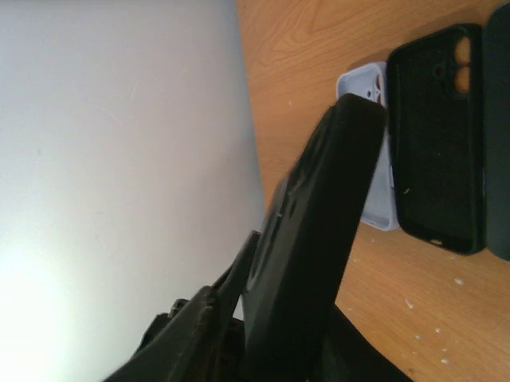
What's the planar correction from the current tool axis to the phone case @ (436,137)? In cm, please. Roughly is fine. I'd say 13 cm to the right and 0 cm up.
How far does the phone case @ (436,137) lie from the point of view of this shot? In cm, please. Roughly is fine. About 22 cm from the camera.
